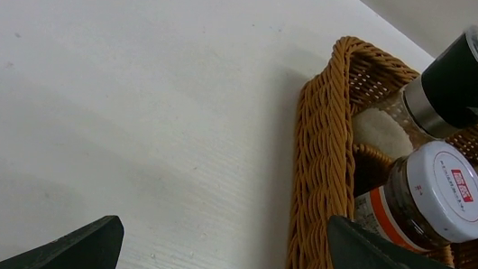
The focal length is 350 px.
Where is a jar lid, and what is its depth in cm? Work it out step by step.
Pixel: (445, 188)
Opposite edges: (424, 145), (471, 239)
Size in the image = √((471 - 424)² + (239 - 145)²) = 105 px
Actual size ≈ 5.8 cm
Distance from the camera = focal length × actual size / size in the image = 350 × 5.8 / 105 = 19.3 cm
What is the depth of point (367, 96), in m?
0.348
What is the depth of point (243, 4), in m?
0.350
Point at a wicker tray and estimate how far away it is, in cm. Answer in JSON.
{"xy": [335, 170], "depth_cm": 22.5}
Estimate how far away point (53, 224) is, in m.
0.189
